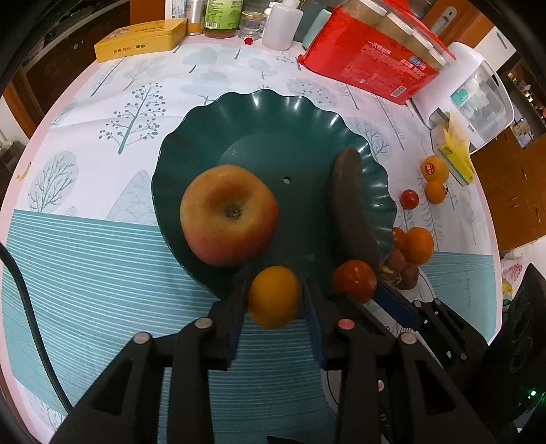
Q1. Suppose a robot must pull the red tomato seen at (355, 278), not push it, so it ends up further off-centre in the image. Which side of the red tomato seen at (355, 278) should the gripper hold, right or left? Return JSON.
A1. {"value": "right"}

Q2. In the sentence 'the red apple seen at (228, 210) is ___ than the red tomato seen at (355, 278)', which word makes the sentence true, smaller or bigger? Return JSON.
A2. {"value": "bigger"}

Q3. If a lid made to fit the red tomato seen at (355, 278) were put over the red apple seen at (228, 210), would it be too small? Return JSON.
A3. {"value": "yes"}

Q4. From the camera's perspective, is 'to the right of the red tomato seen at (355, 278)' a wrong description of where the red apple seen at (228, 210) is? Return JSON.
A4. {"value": "yes"}

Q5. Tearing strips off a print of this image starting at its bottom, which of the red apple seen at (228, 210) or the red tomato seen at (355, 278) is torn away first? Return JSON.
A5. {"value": "the red tomato"}

